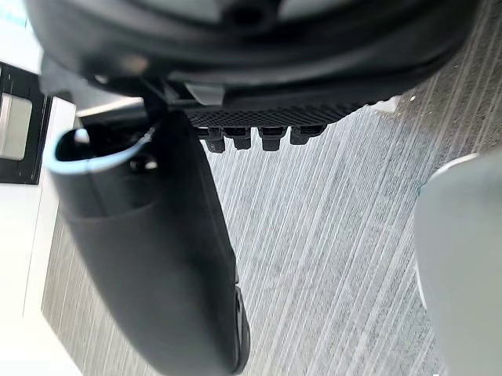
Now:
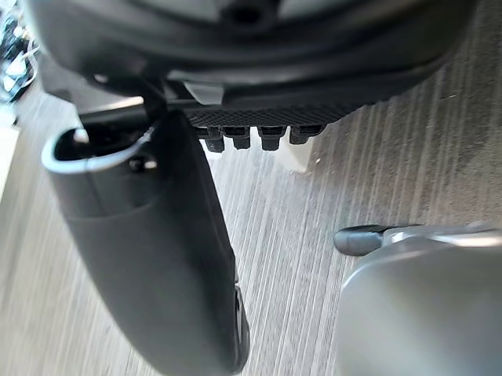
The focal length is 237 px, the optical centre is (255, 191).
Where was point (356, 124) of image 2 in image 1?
[470, 55]
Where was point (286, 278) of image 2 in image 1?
[353, 227]
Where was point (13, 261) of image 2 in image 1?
hidden
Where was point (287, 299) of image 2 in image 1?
[351, 247]
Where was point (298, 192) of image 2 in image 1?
[380, 136]
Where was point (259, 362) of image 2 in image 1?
[315, 301]
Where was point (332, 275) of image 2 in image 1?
[409, 227]
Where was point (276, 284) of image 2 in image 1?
[341, 231]
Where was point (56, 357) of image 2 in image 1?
hidden
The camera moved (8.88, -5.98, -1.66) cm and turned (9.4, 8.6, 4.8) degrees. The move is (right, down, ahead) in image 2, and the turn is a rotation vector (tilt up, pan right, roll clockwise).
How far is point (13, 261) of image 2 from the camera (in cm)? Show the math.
Same point in image 1: hidden, so can't triangulate
Depth by eye ≈ 114.4 cm
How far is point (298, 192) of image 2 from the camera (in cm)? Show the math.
Same point in image 1: (380, 136)
Lens distortion: small
Without the rotation = (380, 136) rotated by (-9.4, -8.6, -4.8) degrees = (332, 170)
Parallax in x = 332 - 298 = 34 px
Pixels from centre = 332 - 255 = 77 px
Depth = (focal length * move right - pixels from centre * move ahead) / parallax = (237 * 8.88 - 77 * (-1.66)) / 34 = (2104.56 - (-127.82)) / 34 = 2232.38 / 34 = 65.7 cm
